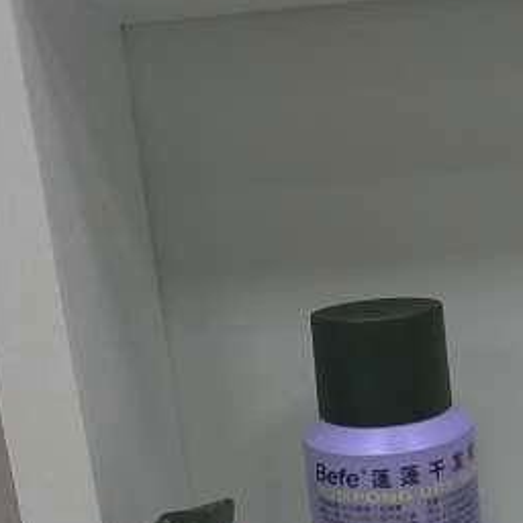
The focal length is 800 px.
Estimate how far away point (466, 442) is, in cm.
20.0
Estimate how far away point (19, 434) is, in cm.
16.6
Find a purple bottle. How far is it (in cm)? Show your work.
Position in the image: (391, 446)
Endpoints: (304, 451), (472, 440)
Size in the image = √((472 - 304)² + (451 - 440)²) = 168 px
Real size ≈ 4.2 cm
Distance from the camera = focal length · real size / size in the image = 800 · 4.2 / 168 = 20.0 cm
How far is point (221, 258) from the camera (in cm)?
25.5
